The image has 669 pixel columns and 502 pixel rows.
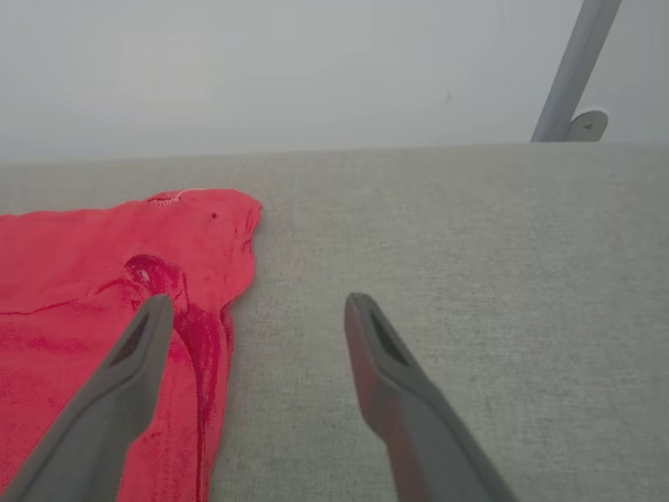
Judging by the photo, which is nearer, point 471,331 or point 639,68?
point 471,331

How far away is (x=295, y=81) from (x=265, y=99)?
41mm

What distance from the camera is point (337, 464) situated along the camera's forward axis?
0.20m

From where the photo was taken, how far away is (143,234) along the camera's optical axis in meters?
0.26

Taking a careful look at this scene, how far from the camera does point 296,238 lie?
0.945 feet

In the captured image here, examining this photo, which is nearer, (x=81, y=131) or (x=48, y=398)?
(x=48, y=398)

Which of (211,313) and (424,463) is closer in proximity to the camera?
(424,463)

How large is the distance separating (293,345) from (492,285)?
12.1 cm

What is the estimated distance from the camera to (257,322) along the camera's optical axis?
0.24 m

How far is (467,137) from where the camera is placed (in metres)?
0.54

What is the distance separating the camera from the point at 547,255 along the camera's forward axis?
0.29 meters

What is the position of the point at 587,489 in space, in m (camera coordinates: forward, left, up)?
(0.201, -0.104, -0.099)

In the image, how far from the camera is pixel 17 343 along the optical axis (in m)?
0.21

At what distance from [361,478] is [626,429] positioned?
0.399 feet

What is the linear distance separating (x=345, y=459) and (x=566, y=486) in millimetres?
91

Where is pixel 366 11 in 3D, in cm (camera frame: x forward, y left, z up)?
(42.6, -3.2, 23.7)

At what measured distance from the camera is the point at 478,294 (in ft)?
0.86

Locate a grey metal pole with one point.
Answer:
(585,37)
